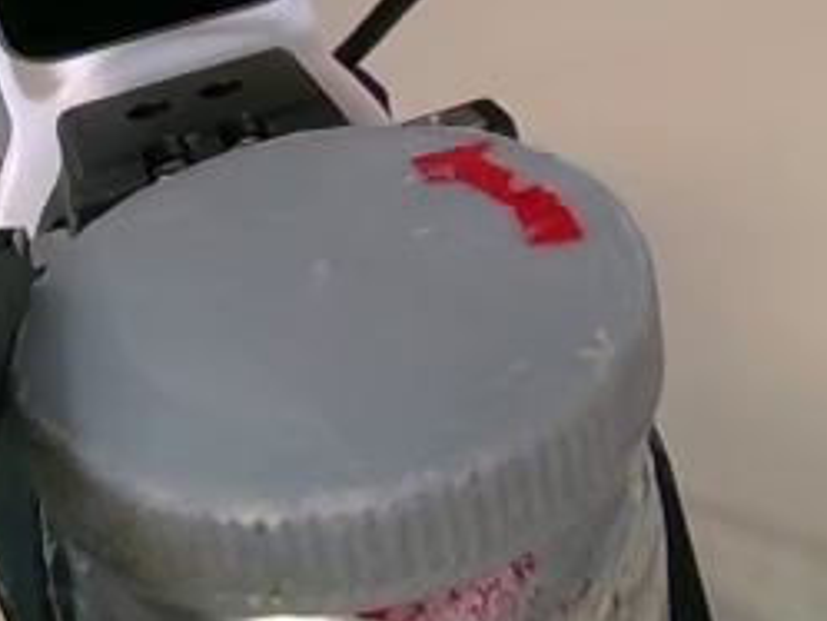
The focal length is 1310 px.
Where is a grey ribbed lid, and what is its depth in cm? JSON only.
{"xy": [317, 386], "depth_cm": 8.6}
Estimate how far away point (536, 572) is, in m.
0.09
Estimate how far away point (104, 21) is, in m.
0.17
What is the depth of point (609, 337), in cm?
8.7
